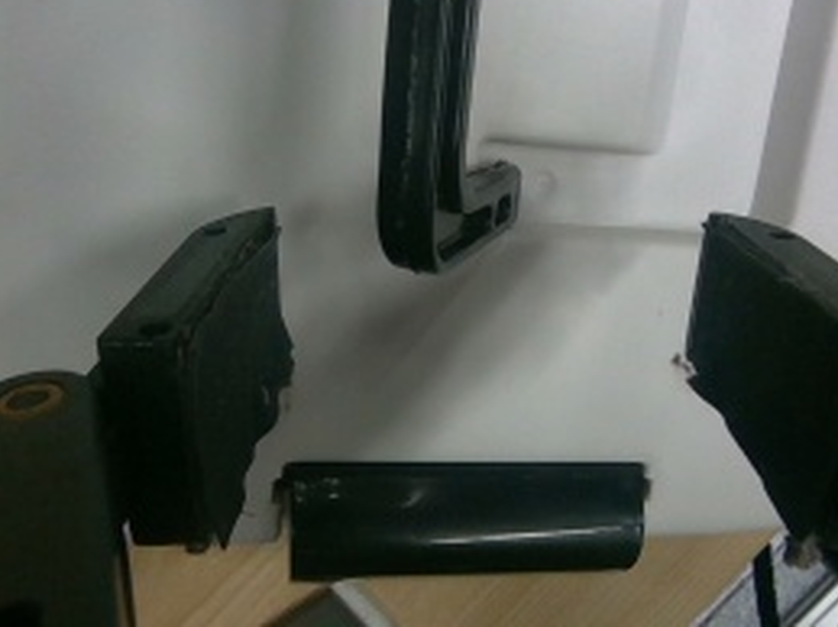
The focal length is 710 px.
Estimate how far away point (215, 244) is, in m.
0.087
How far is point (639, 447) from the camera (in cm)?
13.7
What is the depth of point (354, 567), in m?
0.130
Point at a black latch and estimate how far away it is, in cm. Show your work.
Location: (467, 518)
Opposite edges: (289, 521), (642, 521)
Apparent size = 642 − 289 = 353 px
Physical size ≈ 6.7 cm
Distance from the camera = focal length × physical size ÷ apparent size = 710 × 6.7 ÷ 353 = 13.5 cm
